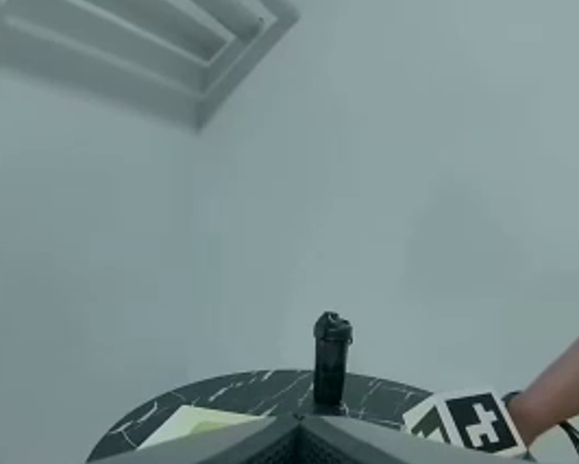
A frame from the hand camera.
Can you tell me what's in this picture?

A dark bottle-like container stands on a dark marbled table against a plain pale wall, with a pale flat item to its left and a hand or wrist near a black-and-white marker cube at the right.

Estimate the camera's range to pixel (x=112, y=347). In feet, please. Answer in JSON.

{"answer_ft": 4.0}

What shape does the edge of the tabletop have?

Rounded, like a circle

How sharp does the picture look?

It looks rather soft and slightly blurry, with little fine detail.

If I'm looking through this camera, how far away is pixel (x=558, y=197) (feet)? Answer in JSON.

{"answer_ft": 2.6}

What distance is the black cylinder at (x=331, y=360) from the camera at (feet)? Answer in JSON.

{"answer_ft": 2.5}

